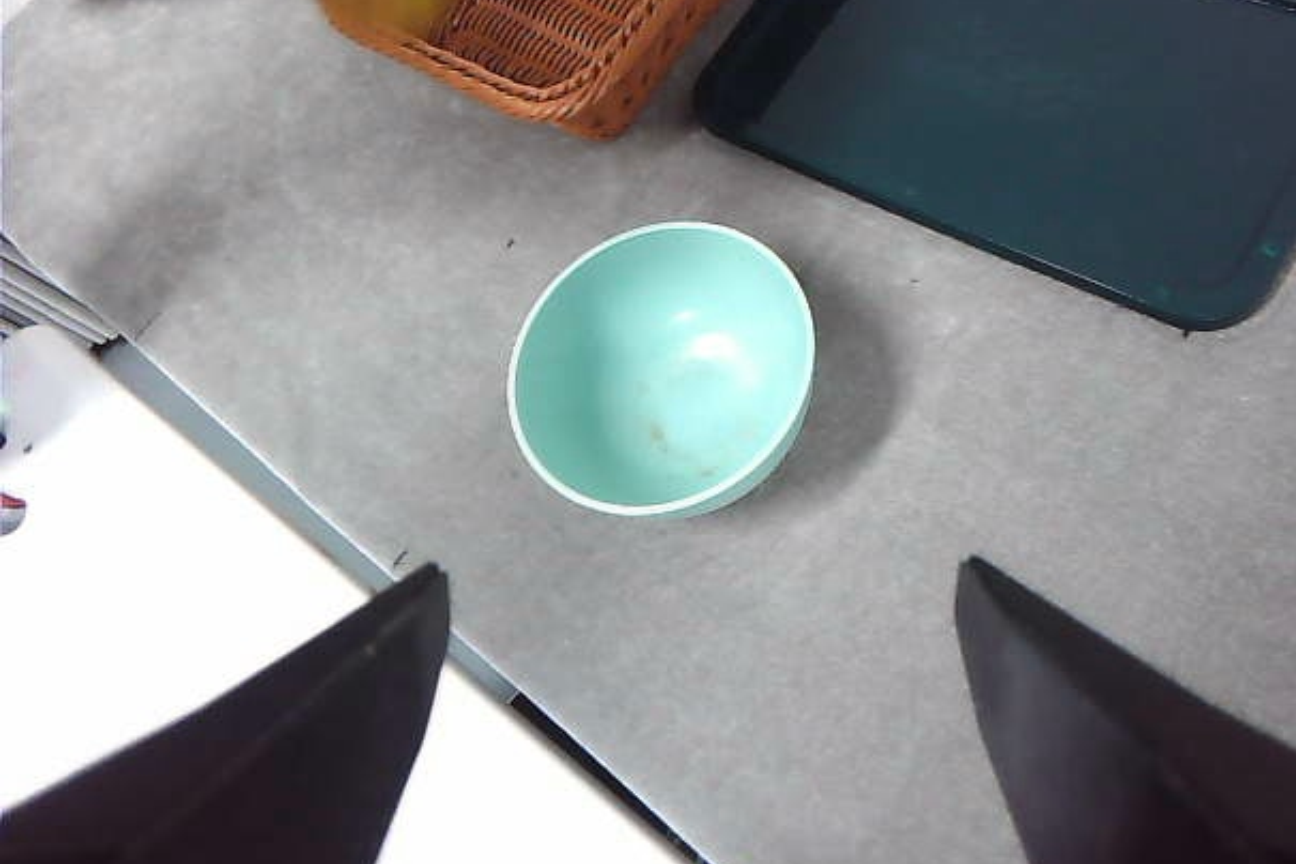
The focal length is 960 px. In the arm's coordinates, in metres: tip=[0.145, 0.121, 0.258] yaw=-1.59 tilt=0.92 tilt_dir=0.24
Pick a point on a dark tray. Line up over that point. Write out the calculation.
Dark tray: at (1025, 88)
Spot straight below the gripper: (928, 784)
Offset right in the image ≈ 0.072 m
Offset up in the image ≈ 0.277 m
Image right, in the arm's axes = (cos(yaw), sin(yaw)) = (cos(-1.59), sin(-1.59)) = (-0.019, -1.000)
Image up, in the arm's axes = (-sin(yaw), cos(yaw)) = (1.000, -0.019)
Move = offset right * image right + offset up * image up = 0.072 * (-0.019, -1.000) + 0.277 * (1.000, -0.019) = (0.276, -0.077) m
Goal = tip + move = (0.145, 0.121) + (0.276, -0.077) = (0.421, 0.044) m
Distance to move = sqrt(0.276^2 + (-0.077)^2) = 0.287 m
Already lined up (within 0.02 m)? 0.287 >= 0.02, so no
